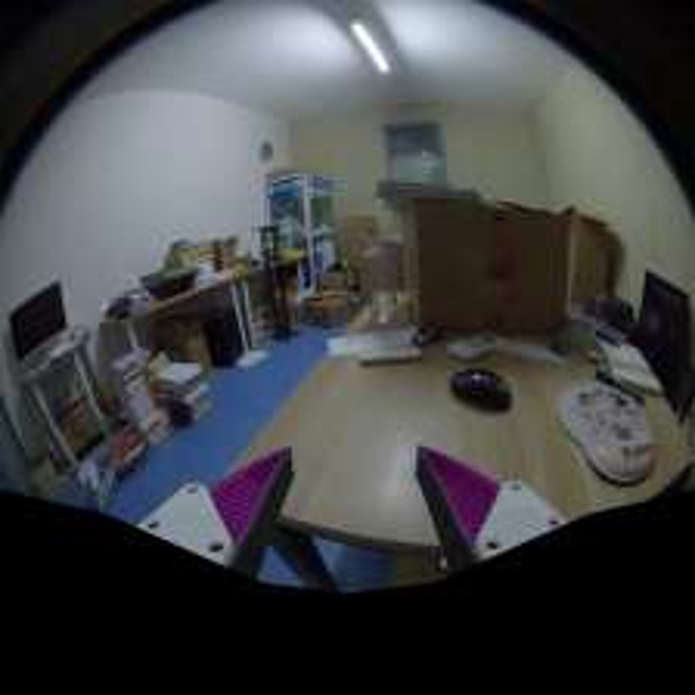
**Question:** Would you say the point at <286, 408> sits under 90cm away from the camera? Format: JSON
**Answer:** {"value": true}

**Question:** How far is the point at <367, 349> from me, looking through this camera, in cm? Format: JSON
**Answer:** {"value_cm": 57.9}

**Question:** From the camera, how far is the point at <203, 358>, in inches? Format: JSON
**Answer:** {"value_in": 79.0}

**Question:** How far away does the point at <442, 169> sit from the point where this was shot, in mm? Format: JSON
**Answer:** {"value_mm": 3109}

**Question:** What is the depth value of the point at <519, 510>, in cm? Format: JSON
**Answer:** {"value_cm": 7.5}

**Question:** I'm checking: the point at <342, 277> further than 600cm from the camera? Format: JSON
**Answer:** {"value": false}

